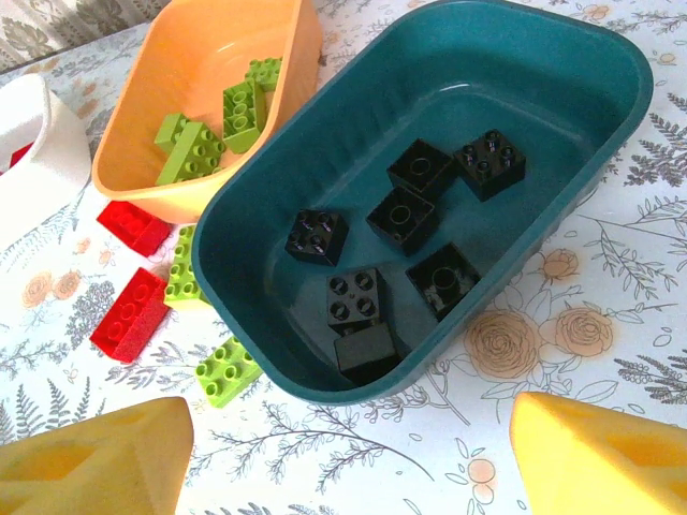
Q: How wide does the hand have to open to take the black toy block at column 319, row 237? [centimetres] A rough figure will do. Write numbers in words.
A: four centimetres
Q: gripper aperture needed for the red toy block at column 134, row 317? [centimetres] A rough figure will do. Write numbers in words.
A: four centimetres
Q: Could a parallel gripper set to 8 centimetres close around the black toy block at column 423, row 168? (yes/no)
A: yes
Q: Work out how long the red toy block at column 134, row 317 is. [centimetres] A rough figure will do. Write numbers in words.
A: six centimetres
